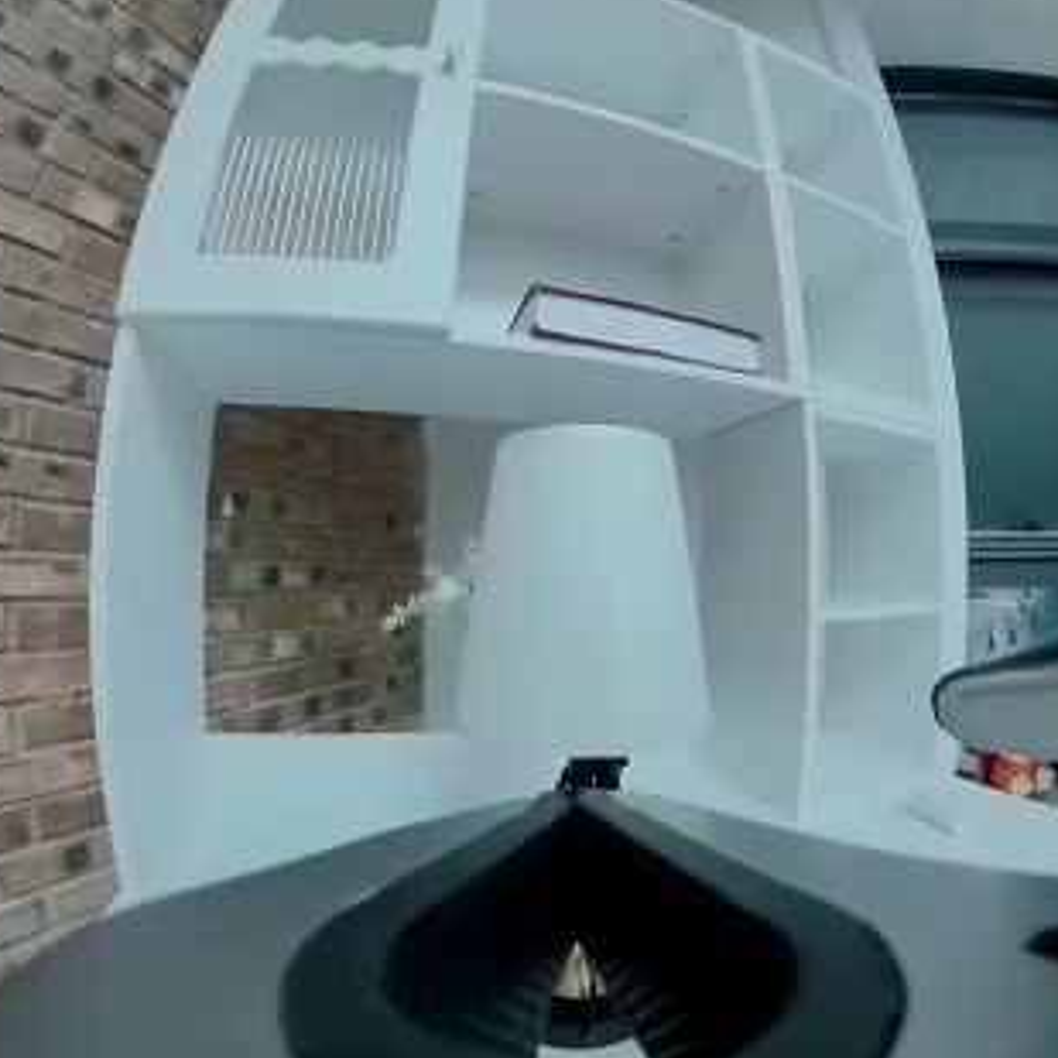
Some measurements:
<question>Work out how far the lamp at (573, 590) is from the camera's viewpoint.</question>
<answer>251 mm</answer>
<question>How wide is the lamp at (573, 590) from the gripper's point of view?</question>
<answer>121 mm</answer>
